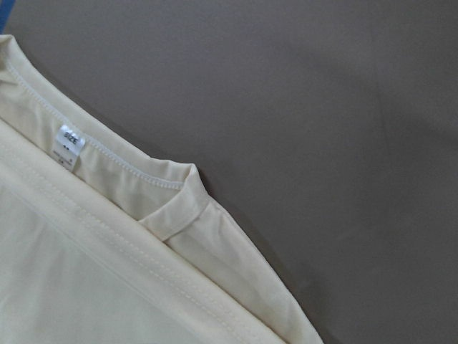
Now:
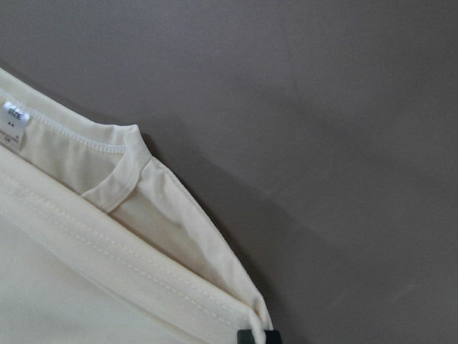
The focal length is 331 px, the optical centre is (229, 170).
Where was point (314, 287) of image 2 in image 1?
[376, 332]
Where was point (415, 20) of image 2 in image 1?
out of view
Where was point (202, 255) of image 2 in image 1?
[262, 291]
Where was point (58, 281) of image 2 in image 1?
[111, 299]
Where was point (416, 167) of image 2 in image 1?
out of view
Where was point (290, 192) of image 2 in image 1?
[358, 234]
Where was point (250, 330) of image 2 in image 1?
out of view
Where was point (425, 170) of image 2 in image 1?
out of view
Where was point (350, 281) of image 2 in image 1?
[416, 330]
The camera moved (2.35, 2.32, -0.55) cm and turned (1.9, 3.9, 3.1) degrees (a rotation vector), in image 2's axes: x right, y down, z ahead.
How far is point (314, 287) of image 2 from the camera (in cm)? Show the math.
Match in image 1: (376, 332)
Lens distortion: small
Corrected for the turn = (376, 332) rotated by (-1.9, -3.9, -3.1) degrees = (361, 333)
Parallax in x = 361 - 314 = 47 px
Pixels from centre = 361 - 229 = 132 px
Depth = (focal length * move right - pixels from centre * move ahead) / parallax = (331 * 2.35 - 132 * (-0.55)) / 47 = (777.85 - (-72.6)) / 47 = 850.45 / 47 = 18.1 cm
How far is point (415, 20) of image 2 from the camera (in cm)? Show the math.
Match in image 1: out of view, so can't triangulate
Estimated depth ≈ 16.1 cm
